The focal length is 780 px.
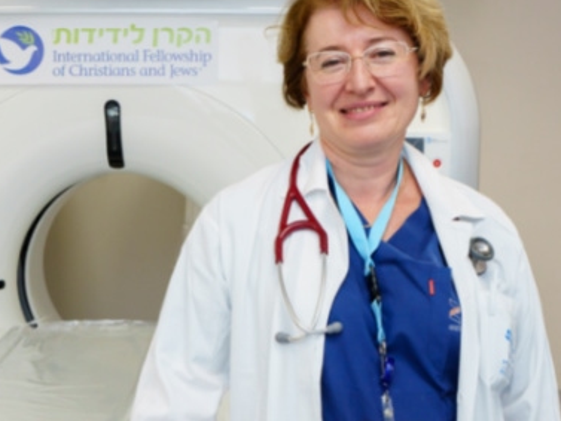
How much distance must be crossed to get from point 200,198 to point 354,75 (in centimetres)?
96

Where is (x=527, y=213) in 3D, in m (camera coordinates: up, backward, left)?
(-0.01, -3.37, -1.03)

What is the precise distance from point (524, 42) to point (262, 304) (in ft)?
8.99

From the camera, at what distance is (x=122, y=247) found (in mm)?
3301

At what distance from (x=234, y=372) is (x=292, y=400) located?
8cm

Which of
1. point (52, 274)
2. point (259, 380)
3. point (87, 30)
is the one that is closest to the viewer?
point (259, 380)

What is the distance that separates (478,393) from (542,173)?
2625 mm

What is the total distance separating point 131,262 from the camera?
10.9 feet

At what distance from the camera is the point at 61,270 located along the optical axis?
3.29m

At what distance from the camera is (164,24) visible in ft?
5.60

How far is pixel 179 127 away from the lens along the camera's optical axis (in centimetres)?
173

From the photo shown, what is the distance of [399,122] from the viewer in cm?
91

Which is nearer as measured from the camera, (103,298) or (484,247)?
(484,247)

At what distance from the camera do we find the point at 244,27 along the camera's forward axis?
1.73m

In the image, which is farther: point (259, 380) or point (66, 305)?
point (66, 305)

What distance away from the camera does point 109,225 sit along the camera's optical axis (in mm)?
3287

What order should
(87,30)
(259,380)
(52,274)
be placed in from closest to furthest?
(259,380), (87,30), (52,274)

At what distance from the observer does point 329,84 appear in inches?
35.4

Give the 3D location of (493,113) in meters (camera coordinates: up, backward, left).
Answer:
(0.40, -3.33, -0.88)

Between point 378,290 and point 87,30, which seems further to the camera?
point 87,30

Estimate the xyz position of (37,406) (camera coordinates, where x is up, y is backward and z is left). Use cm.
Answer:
(-37, -145, 46)

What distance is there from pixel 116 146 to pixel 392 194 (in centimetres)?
91

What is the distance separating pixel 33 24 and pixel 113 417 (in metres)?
0.87
